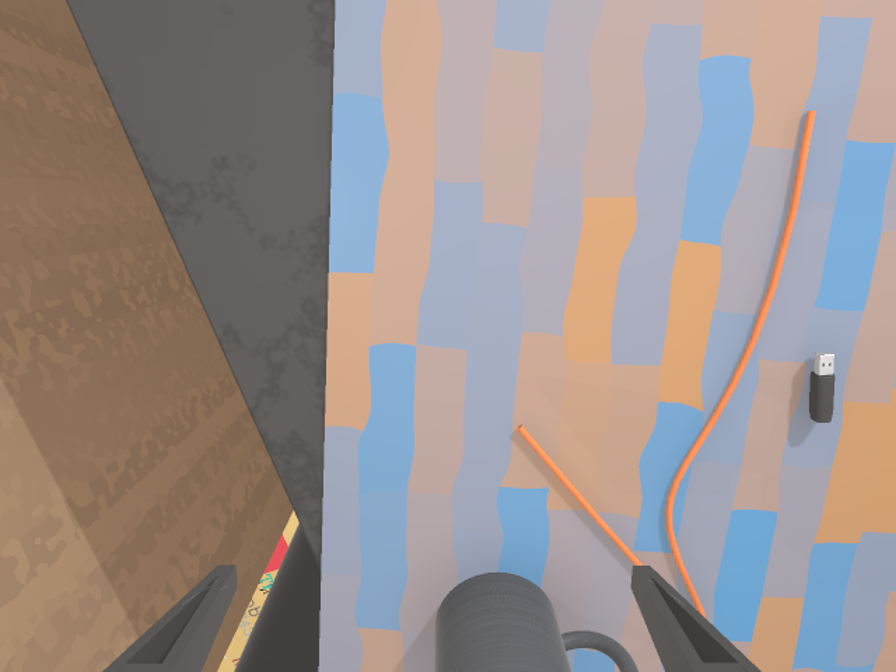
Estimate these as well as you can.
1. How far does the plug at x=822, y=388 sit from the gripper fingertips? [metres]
0.322 metres
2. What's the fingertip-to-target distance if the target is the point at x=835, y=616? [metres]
0.402 metres
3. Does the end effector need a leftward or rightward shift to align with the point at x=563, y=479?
right
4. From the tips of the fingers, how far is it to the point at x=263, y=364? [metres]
0.266 metres
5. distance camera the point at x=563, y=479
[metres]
0.378 metres
